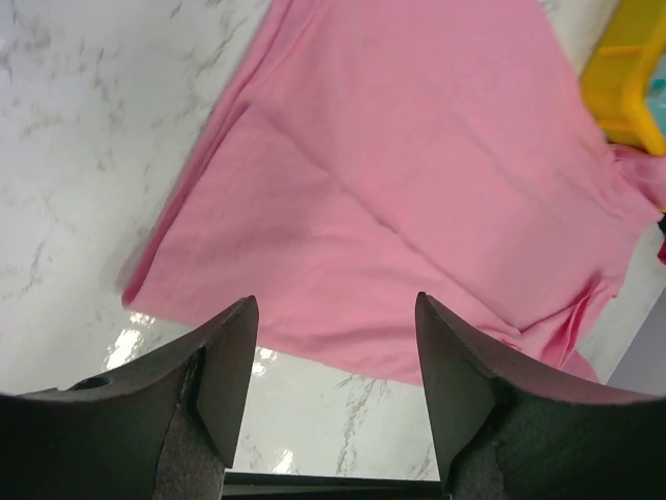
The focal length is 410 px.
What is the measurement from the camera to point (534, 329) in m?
0.518

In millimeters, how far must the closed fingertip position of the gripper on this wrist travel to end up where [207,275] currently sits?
131

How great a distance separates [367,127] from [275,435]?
25.4 centimetres

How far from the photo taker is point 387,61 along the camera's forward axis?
0.883 feet

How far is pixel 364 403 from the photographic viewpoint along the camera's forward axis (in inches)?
15.16

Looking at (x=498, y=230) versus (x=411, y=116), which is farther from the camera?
(x=498, y=230)

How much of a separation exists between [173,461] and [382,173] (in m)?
0.253

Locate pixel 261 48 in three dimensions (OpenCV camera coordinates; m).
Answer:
(-0.042, -0.112, 0.222)

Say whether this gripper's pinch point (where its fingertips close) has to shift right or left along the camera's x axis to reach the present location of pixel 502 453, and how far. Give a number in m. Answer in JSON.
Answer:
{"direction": "right", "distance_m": 0.030}

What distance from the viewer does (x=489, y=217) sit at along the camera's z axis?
38.7 centimetres

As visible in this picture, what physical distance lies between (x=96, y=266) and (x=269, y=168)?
11.0 cm

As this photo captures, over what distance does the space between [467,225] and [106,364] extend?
0.992ft

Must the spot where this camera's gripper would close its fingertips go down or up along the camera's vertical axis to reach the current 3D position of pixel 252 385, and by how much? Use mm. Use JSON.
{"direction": "down", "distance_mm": 82}

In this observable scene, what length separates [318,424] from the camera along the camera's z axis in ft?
1.181

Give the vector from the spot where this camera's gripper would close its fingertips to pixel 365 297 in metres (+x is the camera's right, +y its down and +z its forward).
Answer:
(0.024, 0.018, 0.183)

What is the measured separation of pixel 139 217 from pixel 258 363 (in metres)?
0.137

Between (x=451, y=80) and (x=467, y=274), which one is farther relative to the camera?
(x=467, y=274)

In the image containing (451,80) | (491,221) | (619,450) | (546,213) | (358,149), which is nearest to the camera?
(619,450)

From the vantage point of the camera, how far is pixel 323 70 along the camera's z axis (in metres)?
0.247

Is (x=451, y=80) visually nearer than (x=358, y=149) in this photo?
No

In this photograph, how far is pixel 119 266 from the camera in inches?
8.79

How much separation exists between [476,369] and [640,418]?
4.0 cm

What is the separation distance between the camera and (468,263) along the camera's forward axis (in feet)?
1.292

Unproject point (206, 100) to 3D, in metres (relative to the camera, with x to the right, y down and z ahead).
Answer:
(-0.071, -0.081, 0.218)

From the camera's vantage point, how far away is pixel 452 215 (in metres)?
0.356

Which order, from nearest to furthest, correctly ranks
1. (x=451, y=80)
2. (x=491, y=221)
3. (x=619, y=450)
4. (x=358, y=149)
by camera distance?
(x=619, y=450) → (x=358, y=149) → (x=451, y=80) → (x=491, y=221)

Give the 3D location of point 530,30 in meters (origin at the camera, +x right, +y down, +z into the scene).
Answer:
(0.157, -0.182, 0.331)
